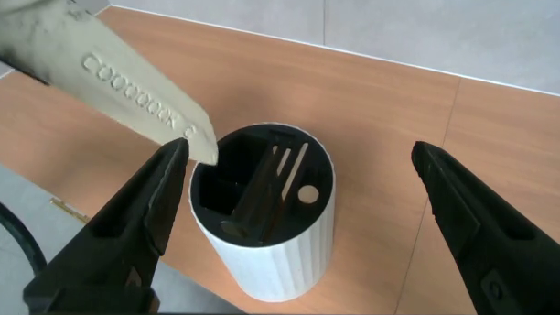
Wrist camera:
So how far away from us is the point at [479, 159] in this picture, in centimeters?
=> It's about 50.2 centimeters away.
what is distance of the point at [220, 41] to the camera
Use centimeters.
=> Its depth is about 82.7 centimeters.
What's the range from the camera to the point at [412, 173], in centimeters?
=> The camera is 50.0 centimeters from the point at [412, 173].
How far is the point at [112, 267] from where the picture was taken, in centimeters?
=> Around 6.7 centimeters.
How far away from the viewer does the point at [445, 129] sit, in centimeters?
=> About 54.7 centimeters.
what's the real distance the point at [445, 129] to the point at [463, 184]
Use centimeters.
=> About 51.9 centimeters.
The point at [165, 66] closer than 50 centimeters to the lens? Return a boolean.
=> false
How far off is the point at [463, 184] from whoever took this picture, in centimeters?
=> 9.4 centimeters.
